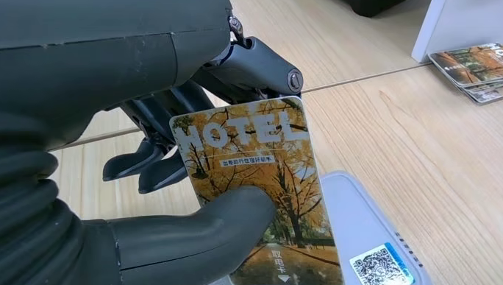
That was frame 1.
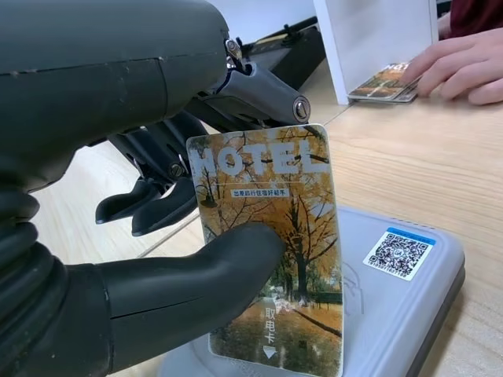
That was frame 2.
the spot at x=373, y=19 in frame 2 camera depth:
14 in
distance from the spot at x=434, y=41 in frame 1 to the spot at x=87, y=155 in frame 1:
13 in
